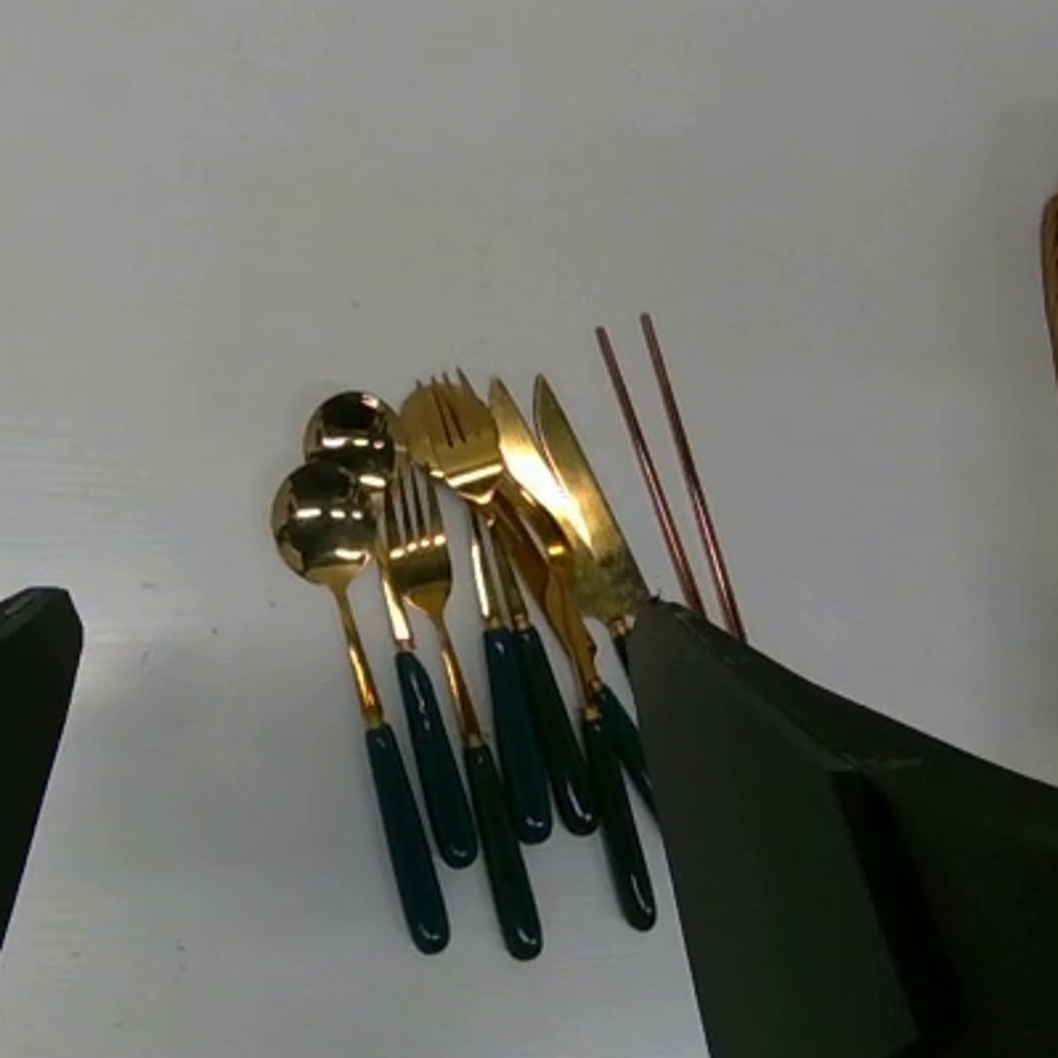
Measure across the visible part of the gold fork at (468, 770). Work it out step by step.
Physical span ~ 18.6 cm
Opposite edges: (397, 471), (513, 956)
Span in pixels = sqrt((513 - 397)**2 + (956 - 471)**2) = 499 px
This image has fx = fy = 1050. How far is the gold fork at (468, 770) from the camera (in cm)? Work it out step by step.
Depth = focal length * physical span / span in pixels = 1050 * 18.6 / 499 = 39.1 cm
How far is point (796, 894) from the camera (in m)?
0.09
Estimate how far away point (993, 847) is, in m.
0.06
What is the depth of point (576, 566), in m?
0.42
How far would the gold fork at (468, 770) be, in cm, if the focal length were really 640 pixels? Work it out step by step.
Depth = focal length * physical span / span in pixels = 640 * 18.6 / 499 = 23.9 cm
